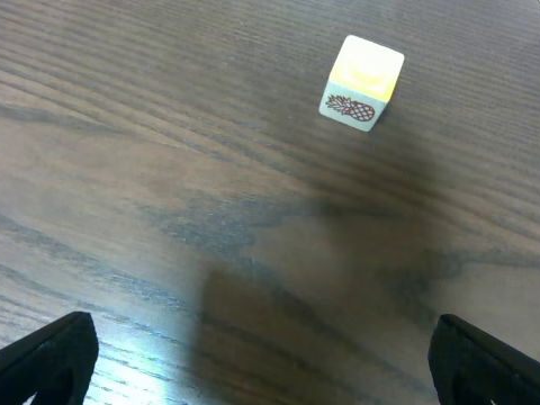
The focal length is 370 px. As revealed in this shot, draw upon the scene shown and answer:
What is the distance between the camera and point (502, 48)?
0.22 metres

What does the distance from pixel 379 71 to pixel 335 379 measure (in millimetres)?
141

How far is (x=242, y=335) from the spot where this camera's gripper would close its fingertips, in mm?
74

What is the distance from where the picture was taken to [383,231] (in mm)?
181

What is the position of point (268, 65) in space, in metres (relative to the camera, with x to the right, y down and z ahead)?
(-0.001, -0.077, 0.206)

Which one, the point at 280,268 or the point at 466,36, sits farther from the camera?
the point at 466,36

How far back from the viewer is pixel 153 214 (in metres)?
0.18

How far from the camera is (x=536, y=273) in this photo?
0.18 meters

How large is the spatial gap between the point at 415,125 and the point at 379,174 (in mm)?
37

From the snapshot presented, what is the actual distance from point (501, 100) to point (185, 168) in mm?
180

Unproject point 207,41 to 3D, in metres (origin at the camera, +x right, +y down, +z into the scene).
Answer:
(-0.036, -0.093, 0.209)

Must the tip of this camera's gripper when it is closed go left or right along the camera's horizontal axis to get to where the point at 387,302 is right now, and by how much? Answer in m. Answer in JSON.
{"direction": "right", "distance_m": 0.058}

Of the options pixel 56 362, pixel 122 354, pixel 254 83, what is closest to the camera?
pixel 56 362

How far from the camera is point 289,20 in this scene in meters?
0.22

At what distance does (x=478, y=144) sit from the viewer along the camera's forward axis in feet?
0.65

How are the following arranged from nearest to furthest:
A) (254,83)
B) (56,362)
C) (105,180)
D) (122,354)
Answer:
(56,362) < (122,354) < (105,180) < (254,83)

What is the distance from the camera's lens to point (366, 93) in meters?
0.17

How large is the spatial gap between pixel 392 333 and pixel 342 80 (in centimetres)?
11.9

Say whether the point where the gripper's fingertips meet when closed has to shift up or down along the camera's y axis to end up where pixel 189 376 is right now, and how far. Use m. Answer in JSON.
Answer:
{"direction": "down", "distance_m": 0.042}

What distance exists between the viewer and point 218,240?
0.576 ft

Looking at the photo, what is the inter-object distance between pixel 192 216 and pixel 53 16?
0.15 meters

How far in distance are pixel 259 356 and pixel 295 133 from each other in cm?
11.1

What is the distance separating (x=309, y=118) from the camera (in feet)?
0.65

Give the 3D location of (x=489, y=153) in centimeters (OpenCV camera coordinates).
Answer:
(11.8, -2.6, 19.7)

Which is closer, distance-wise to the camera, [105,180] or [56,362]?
[56,362]

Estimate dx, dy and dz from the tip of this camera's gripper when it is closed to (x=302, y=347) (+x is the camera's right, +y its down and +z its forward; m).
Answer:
(0.018, 0.031, 0.068)

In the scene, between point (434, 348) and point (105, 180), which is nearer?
point (434, 348)
